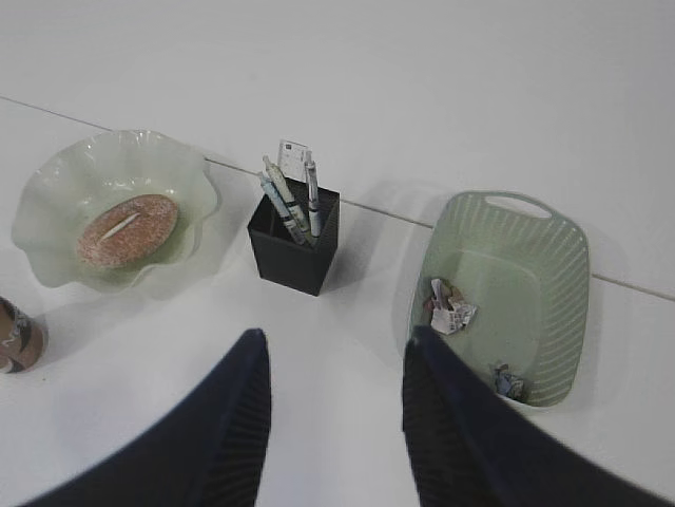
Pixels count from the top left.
Input: Suppose I mirror this picture across its vertical axis. Would the pale green wavy plate at x=64, y=180 then appear on the left or right?
Output: right
Input: Should the operator aim the camera further right or left to push the green basket at x=548, y=265 out of the frame sooner?
Output: left
Input: If this picture were projected onto a translucent screen, which side would the green basket at x=548, y=265 be on for someone watching from behind it: left or right?
Output: left
Input: If this photo were rotated 90 degrees counterclockwise, would the pale green wavy plate at x=64, y=180 end up nearer the top or bottom?
Output: bottom
